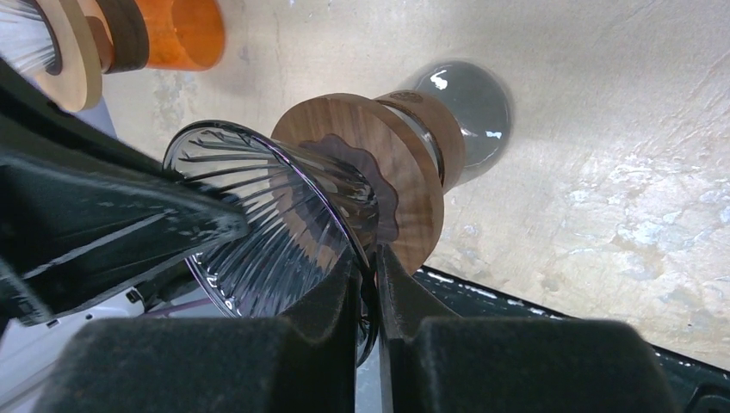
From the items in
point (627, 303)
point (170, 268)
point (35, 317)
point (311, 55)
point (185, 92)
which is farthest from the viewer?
point (185, 92)

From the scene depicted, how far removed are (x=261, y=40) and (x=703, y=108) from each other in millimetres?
341

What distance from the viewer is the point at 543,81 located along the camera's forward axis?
0.789 feet

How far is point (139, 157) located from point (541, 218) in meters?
0.258

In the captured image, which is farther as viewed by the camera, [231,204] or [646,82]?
[646,82]

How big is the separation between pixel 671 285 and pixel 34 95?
35.7 cm

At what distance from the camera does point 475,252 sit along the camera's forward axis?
0.324m

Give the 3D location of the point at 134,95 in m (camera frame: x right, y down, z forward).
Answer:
(-0.331, -0.164, 0.517)

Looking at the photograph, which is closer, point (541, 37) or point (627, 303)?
point (541, 37)

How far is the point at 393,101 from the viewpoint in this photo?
0.187 m

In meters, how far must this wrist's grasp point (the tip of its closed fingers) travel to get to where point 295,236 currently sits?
0.046

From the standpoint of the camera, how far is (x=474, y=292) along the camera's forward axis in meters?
0.339

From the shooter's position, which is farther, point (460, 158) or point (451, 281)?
point (451, 281)

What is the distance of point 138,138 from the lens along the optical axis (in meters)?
0.565

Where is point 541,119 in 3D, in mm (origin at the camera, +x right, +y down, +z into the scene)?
(114, -63, 251)

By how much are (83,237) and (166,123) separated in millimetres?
422

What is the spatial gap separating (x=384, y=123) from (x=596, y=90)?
15.7 centimetres

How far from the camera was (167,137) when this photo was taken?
20.36 inches

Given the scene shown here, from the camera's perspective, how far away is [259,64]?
14.43 inches

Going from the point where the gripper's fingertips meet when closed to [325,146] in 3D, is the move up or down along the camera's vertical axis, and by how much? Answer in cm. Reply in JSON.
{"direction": "up", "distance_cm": 4.5}

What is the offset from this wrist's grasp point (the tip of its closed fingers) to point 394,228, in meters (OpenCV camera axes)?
(0.012, -0.008, 0.017)

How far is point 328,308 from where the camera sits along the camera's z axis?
0.083 metres

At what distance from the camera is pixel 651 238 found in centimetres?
24.5

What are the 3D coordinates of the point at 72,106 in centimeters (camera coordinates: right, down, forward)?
(-24.6, -8.8, 30.4)

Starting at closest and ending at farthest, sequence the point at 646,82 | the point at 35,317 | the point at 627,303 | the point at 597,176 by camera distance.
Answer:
1. the point at 35,317
2. the point at 646,82
3. the point at 597,176
4. the point at 627,303

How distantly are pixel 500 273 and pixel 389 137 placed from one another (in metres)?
0.213

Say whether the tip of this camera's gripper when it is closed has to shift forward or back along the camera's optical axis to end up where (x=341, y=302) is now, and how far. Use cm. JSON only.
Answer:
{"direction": "back", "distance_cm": 6.3}
